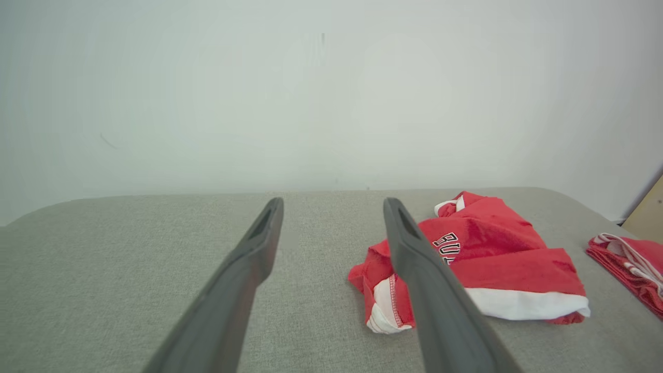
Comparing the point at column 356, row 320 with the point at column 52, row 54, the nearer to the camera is the point at column 356, row 320.
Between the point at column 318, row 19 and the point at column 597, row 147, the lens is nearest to the point at column 318, row 19.
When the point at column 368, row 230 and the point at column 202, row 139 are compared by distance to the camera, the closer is the point at column 368, row 230.
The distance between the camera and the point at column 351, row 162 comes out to 0.600 m.
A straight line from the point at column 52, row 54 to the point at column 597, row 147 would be 1.387 m long.
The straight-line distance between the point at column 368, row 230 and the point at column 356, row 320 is 0.133 m.
